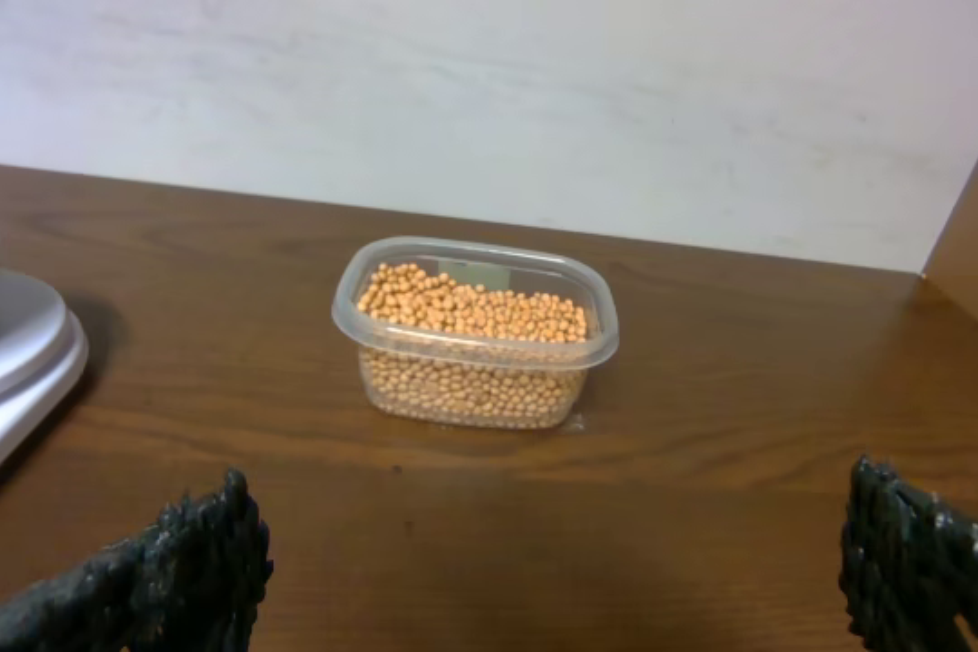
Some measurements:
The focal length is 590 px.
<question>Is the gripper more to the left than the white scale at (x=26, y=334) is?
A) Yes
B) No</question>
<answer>B) No</answer>
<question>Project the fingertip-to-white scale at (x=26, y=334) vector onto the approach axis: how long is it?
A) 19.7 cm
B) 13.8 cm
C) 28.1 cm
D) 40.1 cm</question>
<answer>A) 19.7 cm</answer>
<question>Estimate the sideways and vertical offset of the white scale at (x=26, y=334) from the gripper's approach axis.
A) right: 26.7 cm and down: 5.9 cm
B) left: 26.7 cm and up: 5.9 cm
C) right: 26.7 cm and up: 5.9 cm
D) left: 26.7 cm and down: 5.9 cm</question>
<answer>D) left: 26.7 cm and down: 5.9 cm</answer>
